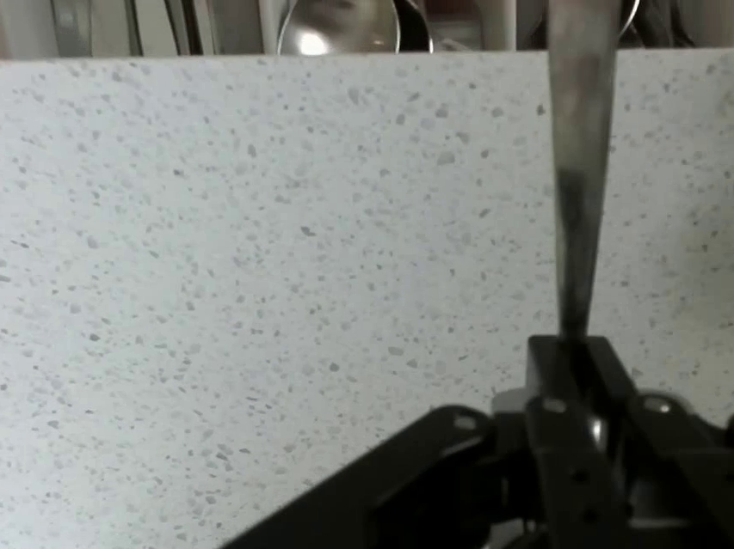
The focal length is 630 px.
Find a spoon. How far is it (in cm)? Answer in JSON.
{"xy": [332, 27], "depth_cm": 29.1}
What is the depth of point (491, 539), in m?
0.127
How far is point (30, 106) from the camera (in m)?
0.198
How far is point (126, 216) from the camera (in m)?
0.210
